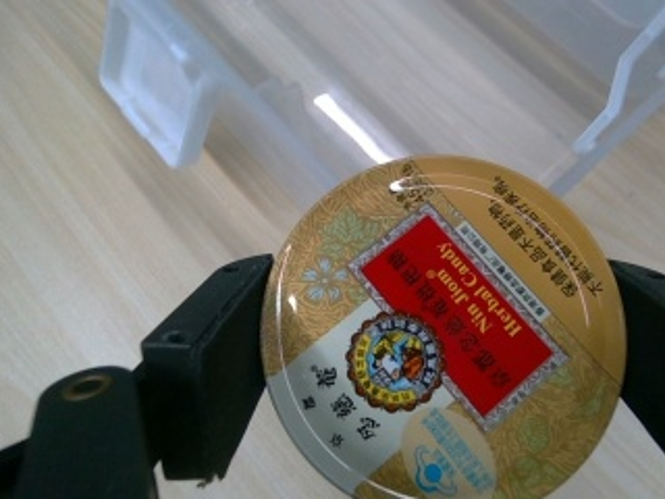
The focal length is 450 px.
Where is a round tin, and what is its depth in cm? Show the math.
Pixel: (443, 335)
Edge pixels: (262, 326), (622, 326)
Size in pixels = 622 - 262 = 360 px
True size ~ 6.5 cm
Distance from the camera = focal length * true size / size in pixels = 450 * 6.5 / 360 = 8.1 cm
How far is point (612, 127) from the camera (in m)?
0.173
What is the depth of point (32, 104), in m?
0.273
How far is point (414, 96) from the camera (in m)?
0.287
